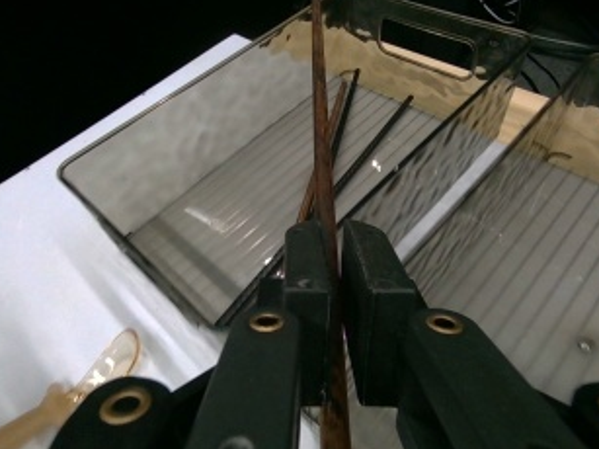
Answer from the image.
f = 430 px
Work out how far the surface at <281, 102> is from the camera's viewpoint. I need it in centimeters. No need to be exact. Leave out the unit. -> 35
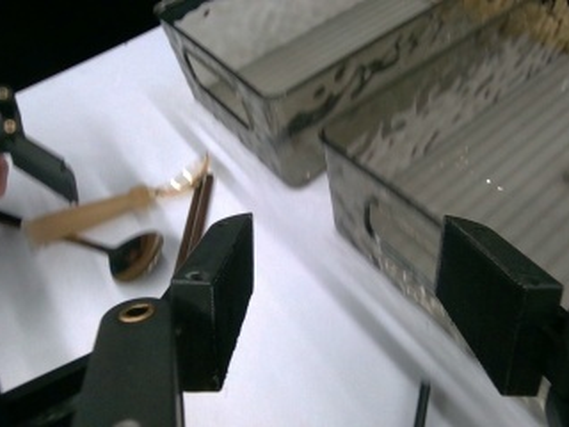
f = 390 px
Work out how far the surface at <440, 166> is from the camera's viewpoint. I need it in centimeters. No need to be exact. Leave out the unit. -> 25
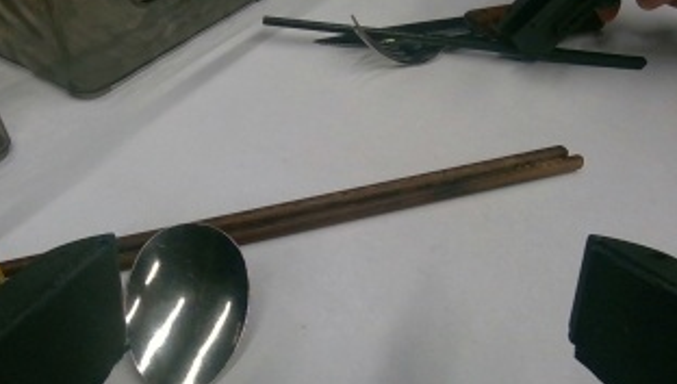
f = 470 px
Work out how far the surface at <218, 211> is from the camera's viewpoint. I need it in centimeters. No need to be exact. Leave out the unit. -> 18
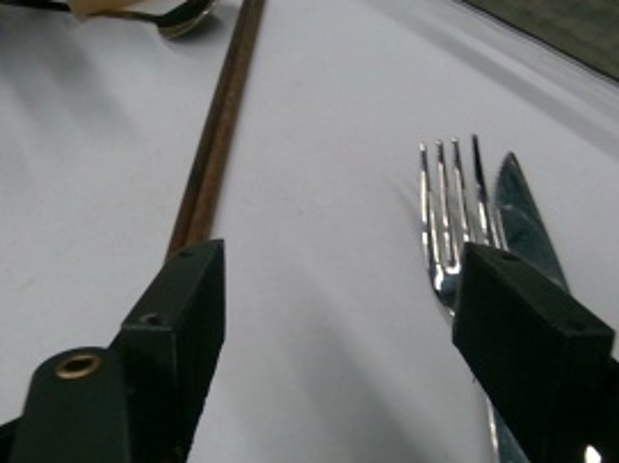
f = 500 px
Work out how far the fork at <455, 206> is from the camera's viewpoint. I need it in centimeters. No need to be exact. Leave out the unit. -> 18
